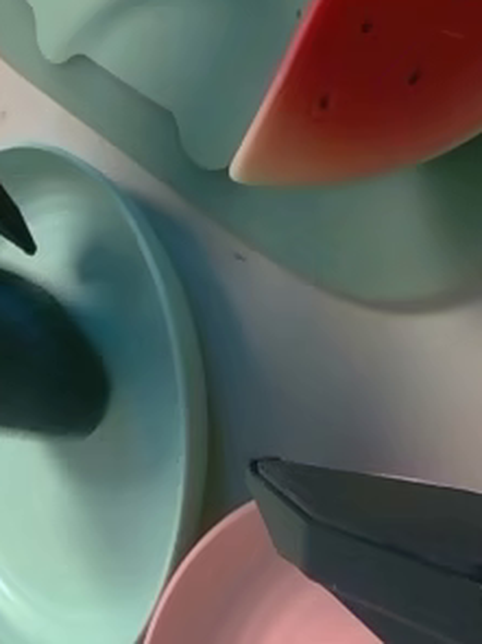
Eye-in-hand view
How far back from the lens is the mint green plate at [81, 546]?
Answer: 327mm.
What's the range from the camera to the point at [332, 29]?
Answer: 160mm.
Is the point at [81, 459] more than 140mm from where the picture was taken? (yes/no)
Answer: Yes.
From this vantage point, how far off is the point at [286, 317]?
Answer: 261mm.
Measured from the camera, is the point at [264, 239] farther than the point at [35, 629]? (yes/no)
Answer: No.
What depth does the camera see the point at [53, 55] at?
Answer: 335mm.
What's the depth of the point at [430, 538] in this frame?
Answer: 92mm.
